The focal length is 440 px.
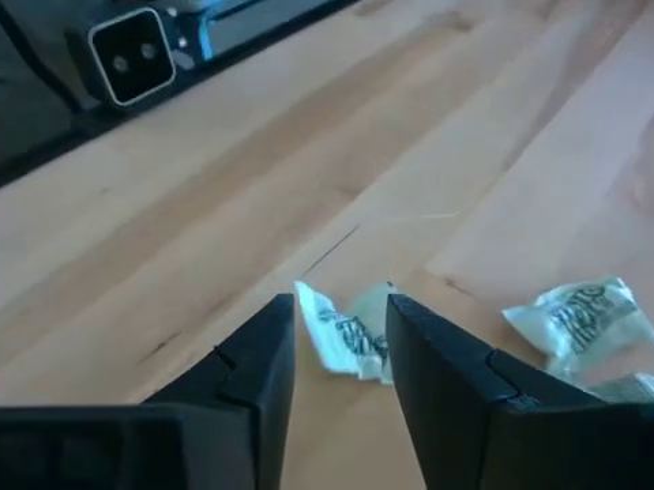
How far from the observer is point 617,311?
0.16 metres

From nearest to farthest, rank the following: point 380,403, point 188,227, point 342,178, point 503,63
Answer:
point 380,403
point 188,227
point 342,178
point 503,63

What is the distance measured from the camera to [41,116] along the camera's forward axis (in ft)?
1.39

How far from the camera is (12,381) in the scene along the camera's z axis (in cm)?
14.7

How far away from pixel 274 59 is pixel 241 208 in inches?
5.78

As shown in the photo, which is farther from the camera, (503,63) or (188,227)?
(503,63)

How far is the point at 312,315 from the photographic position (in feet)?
0.46

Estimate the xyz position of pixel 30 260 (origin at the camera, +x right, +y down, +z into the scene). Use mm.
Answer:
(-126, 7, 182)

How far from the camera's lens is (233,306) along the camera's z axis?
16.9cm

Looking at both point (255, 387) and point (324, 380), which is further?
point (324, 380)

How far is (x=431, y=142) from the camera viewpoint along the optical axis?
24.0cm

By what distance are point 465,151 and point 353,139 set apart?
5.9 cm

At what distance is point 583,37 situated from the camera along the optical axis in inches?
12.94

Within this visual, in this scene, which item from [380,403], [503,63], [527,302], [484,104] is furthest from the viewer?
[503,63]

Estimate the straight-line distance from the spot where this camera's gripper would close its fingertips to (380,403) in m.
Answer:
0.05

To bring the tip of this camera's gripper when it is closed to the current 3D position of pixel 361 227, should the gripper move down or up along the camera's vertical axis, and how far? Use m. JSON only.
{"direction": "up", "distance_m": 0.026}

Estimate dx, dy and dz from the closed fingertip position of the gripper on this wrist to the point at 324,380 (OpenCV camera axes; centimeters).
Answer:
(-0.6, 2.8, 4.1)

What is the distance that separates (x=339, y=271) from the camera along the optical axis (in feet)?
0.59

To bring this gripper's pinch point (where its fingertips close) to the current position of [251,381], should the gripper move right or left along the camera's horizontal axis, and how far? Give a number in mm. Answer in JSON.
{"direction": "left", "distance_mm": 17}

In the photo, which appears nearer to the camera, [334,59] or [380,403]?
[380,403]

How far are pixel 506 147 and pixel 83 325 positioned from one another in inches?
8.55

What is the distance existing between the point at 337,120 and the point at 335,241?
9.2cm

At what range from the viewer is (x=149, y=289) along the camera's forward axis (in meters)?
0.17

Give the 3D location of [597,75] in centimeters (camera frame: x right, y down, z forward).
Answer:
(17.5, -11.0, 29.2)

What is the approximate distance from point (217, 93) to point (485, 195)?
6.66 inches

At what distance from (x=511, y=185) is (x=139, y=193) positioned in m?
0.18

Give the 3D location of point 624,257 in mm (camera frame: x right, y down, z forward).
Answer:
(124, 5, 190)
